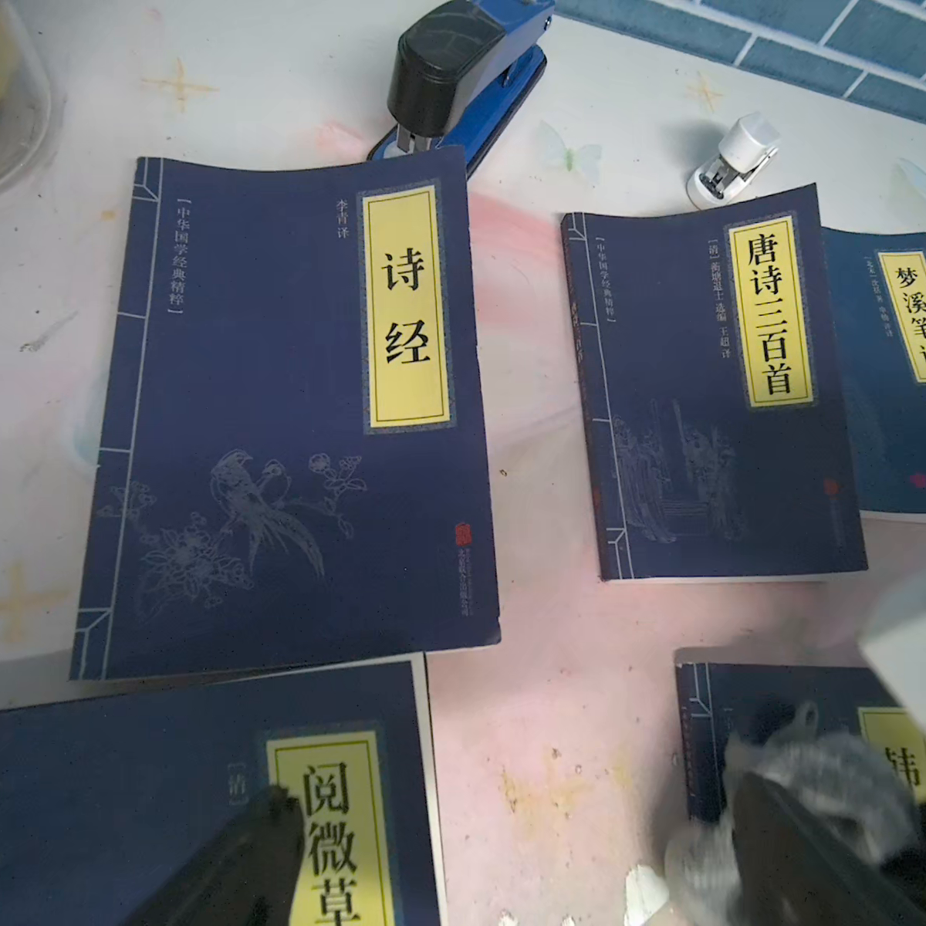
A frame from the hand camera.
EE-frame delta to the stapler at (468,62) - left by 0.7 inches, up by 5.4 inches, forward by 7.6 inches
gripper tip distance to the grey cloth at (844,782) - 5.3 inches
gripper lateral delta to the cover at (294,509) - left by 3.0 inches
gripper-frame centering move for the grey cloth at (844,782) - right by 4.2 inches, down by 2.6 inches
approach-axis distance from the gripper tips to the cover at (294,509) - 3.7 inches
